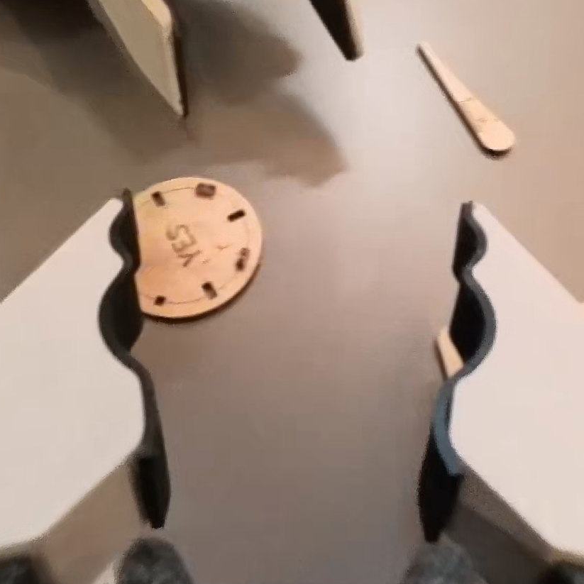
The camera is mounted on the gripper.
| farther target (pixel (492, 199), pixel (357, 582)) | pixel (492, 199) |
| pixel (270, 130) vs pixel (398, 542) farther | pixel (270, 130) |
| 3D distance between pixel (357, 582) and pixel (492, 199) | 0.13 m |
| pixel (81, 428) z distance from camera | 0.08 m |
